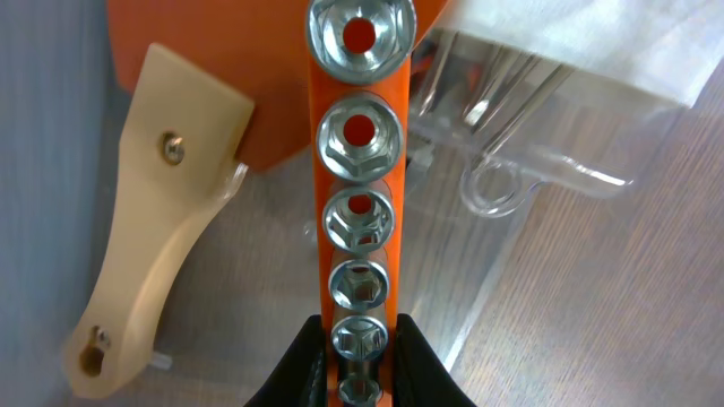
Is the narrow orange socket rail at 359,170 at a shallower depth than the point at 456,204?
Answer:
Yes
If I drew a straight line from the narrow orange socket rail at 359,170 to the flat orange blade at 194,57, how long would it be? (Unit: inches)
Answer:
2.5
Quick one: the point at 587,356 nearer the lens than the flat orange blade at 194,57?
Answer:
No
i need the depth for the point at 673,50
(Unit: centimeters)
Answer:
8.5
